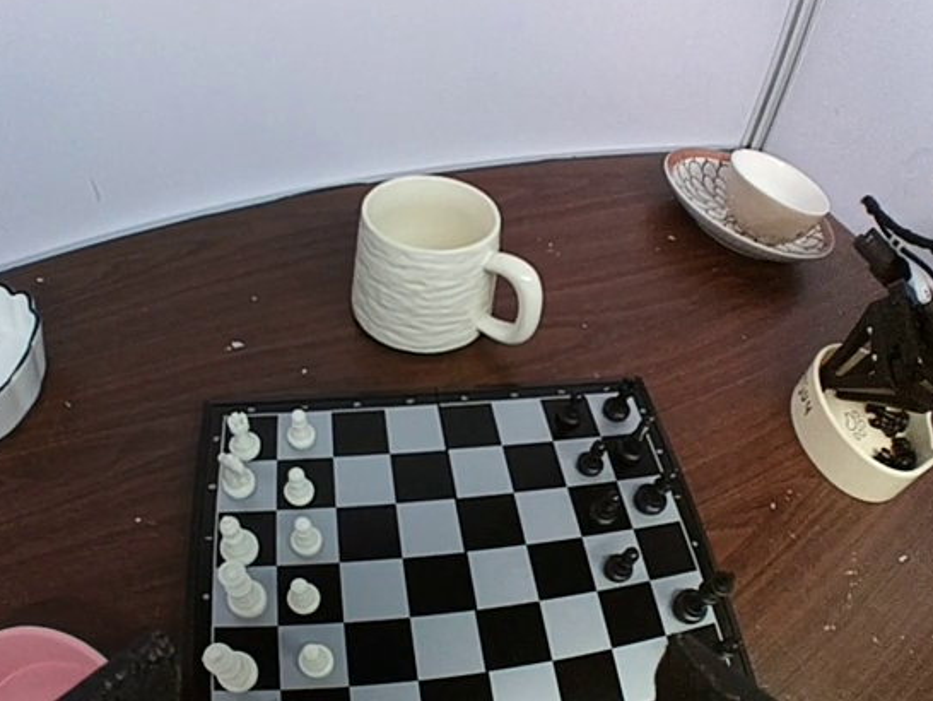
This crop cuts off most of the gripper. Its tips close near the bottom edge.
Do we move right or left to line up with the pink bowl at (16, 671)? Left
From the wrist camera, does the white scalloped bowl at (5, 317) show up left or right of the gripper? Left
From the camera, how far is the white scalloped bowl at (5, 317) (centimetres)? Approx. 35.1cm
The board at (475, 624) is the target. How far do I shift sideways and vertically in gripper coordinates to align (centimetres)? Right: 2.8cm / down: 12.8cm
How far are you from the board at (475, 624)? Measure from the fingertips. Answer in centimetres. Approx. 18.0cm
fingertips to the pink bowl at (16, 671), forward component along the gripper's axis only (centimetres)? Approx. 7.2cm
